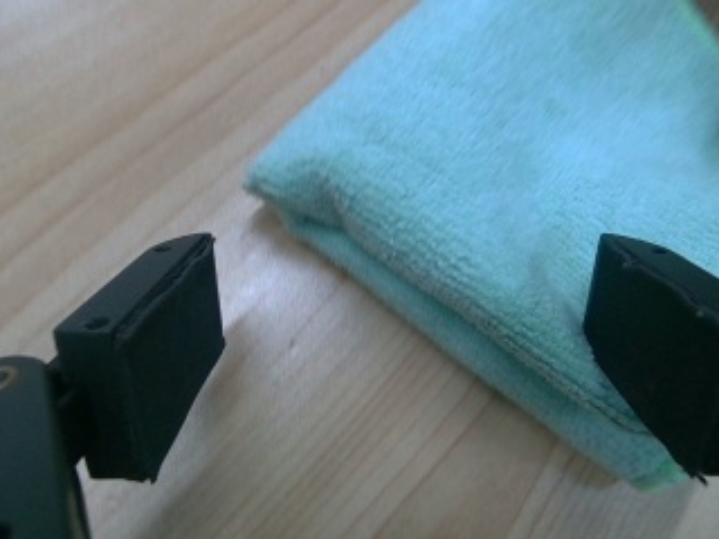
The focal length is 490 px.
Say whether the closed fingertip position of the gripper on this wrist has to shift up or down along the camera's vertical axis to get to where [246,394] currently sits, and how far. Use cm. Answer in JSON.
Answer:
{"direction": "down", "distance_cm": 2.7}

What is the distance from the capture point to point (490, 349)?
0.110m

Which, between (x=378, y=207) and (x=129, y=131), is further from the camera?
(x=129, y=131)

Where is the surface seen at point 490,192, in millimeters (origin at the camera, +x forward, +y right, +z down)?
(109, 30, -17)

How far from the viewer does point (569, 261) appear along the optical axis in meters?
0.104

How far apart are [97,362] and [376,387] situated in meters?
0.068

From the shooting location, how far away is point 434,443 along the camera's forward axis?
0.115 meters

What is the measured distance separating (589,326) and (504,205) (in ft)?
0.103

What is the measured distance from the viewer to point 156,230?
126 mm

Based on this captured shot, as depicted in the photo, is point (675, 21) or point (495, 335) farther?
point (675, 21)

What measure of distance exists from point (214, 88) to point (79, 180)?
0.045m

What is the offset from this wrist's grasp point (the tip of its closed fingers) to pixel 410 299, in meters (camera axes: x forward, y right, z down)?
(0.010, 0.000, 0.005)

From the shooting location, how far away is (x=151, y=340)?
0.072m

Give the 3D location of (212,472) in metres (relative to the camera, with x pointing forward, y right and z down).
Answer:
(0.108, -0.032, 0.045)

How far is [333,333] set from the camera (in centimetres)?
12.2

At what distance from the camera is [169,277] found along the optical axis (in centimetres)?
8.1

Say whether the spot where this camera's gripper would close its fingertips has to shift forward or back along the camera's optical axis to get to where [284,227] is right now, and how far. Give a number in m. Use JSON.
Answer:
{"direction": "forward", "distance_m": 0.019}

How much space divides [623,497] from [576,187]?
0.076 metres

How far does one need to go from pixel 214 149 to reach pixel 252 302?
0.046m

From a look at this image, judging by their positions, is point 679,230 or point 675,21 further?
point 675,21

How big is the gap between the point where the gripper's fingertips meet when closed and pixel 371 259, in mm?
15

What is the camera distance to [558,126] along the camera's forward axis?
0.405ft

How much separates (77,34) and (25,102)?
0.087 feet

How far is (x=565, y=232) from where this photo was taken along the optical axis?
107 mm

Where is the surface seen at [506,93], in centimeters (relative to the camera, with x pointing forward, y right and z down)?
(12.0, 3.7, -4.4)
